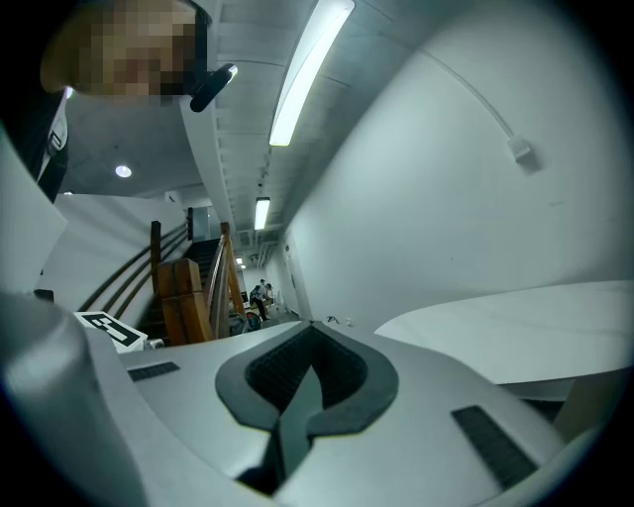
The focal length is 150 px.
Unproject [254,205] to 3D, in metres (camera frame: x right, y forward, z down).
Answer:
(-1.216, 2.669, -0.867)

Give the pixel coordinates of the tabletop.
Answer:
[515,333]

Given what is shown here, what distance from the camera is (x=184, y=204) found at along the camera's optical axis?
5021 millimetres

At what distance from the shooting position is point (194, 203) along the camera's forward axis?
17.377 feet

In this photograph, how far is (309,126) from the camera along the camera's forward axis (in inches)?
53.26

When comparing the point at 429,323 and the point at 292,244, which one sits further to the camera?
the point at 292,244

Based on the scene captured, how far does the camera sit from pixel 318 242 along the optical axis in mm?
2037

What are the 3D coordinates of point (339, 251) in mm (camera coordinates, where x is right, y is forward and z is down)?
(238, 1640, 3)

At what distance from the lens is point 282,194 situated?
8.598 ft

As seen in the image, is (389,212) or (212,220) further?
(212,220)

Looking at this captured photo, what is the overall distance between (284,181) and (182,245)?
11.431ft

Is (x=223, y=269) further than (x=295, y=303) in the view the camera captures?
No

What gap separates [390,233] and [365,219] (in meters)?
0.28

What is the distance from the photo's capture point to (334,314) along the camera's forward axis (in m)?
2.03

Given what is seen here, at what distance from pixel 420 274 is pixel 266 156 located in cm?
200.9

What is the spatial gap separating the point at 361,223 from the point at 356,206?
0.16 meters

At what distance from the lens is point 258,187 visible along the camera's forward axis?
2.19 m

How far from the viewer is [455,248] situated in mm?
624
